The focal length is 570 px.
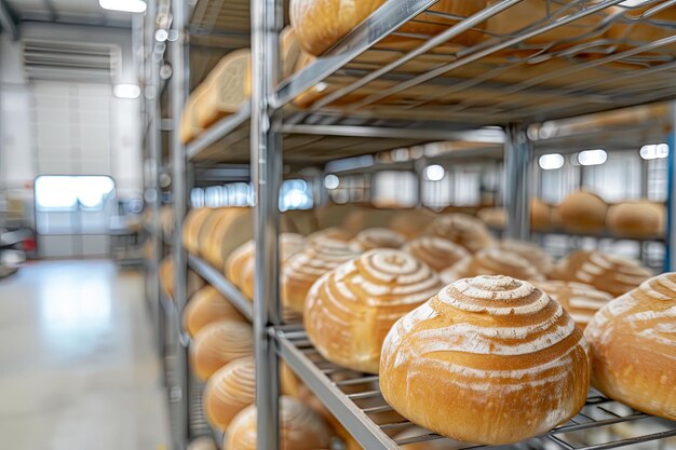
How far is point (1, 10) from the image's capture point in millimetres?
8570

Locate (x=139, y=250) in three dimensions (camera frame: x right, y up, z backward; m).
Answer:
(-3.39, -0.44, -9.68)

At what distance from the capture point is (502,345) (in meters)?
0.54

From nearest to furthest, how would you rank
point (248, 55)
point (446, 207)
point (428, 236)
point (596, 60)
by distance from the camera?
1. point (596, 60)
2. point (428, 236)
3. point (248, 55)
4. point (446, 207)

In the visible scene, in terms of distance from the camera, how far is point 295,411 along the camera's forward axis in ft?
3.89

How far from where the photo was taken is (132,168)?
1128 centimetres

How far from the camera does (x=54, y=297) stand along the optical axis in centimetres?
667

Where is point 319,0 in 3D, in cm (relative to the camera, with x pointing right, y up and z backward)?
(-3, 31, -78)

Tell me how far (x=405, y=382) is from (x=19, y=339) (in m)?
4.98

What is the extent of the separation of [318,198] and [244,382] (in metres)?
2.04

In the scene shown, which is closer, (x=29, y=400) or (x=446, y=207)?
(x=446, y=207)

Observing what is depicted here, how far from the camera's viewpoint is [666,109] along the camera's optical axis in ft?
5.21

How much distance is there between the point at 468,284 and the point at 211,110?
1.38 meters

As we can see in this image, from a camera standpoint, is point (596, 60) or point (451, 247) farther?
point (451, 247)

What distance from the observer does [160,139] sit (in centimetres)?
354

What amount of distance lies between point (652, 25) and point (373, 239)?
797mm

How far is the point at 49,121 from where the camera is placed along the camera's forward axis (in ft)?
35.2

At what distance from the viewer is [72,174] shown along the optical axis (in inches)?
431

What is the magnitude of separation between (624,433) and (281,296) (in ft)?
2.35

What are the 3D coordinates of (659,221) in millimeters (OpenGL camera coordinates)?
(1064, 11, -1875)

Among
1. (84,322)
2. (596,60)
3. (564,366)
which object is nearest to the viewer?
(564,366)

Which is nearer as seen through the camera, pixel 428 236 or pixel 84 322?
pixel 428 236

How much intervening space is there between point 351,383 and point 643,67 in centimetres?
63
